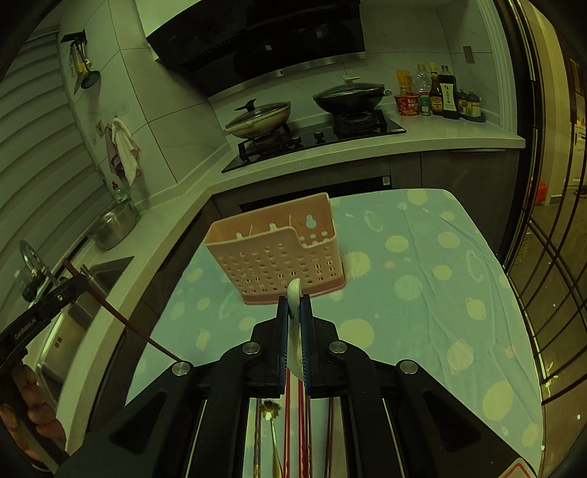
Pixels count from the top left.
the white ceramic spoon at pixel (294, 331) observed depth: 12 cm
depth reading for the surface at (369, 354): 26 cm
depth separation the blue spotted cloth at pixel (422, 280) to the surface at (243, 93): 73 cm
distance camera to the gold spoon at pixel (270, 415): 23 cm
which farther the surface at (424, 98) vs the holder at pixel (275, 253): the surface at (424, 98)
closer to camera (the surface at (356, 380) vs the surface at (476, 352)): the surface at (356, 380)
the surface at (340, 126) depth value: 87 cm
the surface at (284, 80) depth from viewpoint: 98 cm
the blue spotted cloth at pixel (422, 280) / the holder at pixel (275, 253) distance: 23 cm
